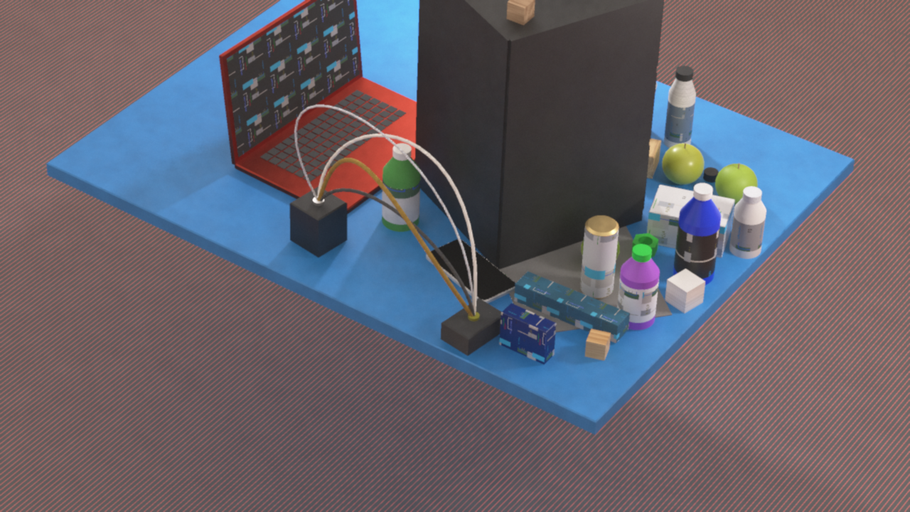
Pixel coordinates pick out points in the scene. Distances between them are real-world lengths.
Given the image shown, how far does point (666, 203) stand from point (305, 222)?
23.39 inches

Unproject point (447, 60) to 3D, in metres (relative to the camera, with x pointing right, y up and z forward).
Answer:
(-0.012, 0.313, 3.987)

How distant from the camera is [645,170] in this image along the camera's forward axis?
4.106 m

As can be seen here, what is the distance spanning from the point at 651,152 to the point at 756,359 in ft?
2.619

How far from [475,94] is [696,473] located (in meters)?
1.051

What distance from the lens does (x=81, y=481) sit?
4574 mm

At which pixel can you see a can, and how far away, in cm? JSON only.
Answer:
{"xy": [599, 257], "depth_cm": 394.8}

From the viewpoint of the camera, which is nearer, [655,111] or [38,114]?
[655,111]

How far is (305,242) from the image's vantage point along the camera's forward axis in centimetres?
407.2

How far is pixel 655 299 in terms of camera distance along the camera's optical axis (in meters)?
3.930

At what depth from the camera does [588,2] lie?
12.724 feet

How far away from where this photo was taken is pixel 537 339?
385.4cm

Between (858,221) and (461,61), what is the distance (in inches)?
62.45

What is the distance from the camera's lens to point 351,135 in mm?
4320

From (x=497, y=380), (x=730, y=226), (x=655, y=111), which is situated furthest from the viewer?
(x=655, y=111)

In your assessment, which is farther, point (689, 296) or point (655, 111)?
point (655, 111)

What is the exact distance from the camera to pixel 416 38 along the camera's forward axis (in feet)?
15.056

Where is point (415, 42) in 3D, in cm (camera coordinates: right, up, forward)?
(-7.2, 39.2, 458.0)

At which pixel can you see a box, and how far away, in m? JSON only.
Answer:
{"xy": [527, 333], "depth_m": 3.860}
